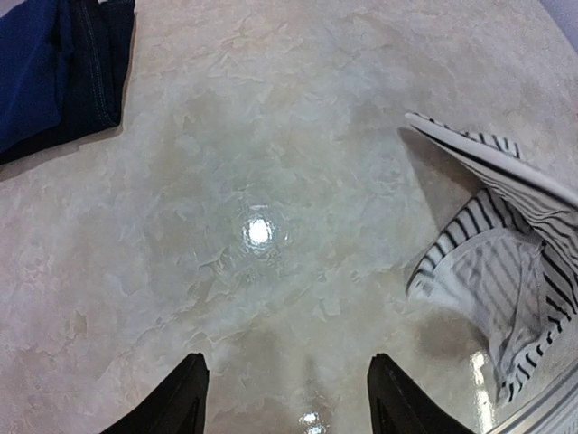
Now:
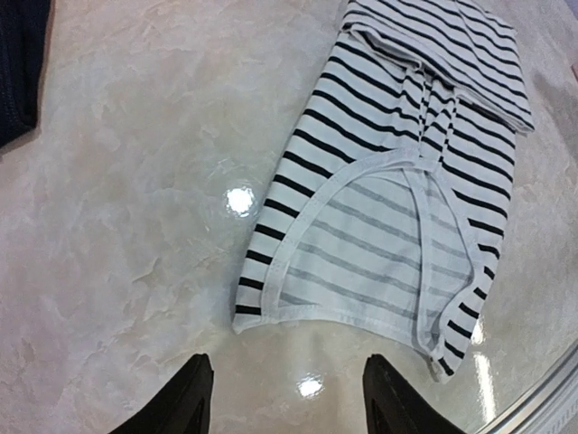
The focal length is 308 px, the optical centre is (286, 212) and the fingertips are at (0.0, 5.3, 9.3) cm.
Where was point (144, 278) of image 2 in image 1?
[210, 264]
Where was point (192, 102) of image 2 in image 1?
[263, 124]
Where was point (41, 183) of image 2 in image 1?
[119, 174]
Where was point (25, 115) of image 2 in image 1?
[113, 112]
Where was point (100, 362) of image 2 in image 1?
[156, 337]
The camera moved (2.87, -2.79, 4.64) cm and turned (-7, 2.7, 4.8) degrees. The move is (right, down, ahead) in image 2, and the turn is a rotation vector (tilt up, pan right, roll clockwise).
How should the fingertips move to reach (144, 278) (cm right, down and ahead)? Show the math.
In image 1: (210, 264)
Lens distortion: too large to triangulate
Depth by eye ≈ 19.4 cm
Right of the camera ≈ -9.9 cm
Down from the camera ≈ 4.6 cm
From the fingertips = (right, down, depth) - fingertips = (-9.9, 4.6, 19.4) - (0.0, 5.3, 9.3) = (-9.9, -0.7, 10.1) cm
Between the fingers? no
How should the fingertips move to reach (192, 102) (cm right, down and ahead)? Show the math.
In image 1: (263, 124)
Lens distortion: too large to triangulate
Depth by eye ≈ 21.3 cm
Right of the camera ≈ -7.0 cm
Down from the camera ≈ -8.2 cm
From the fingertips = (right, down, depth) - fingertips = (-7.0, -8.2, 21.3) - (0.0, 5.3, 9.3) = (-7.0, -13.5, 12.0) cm
Between the fingers? no
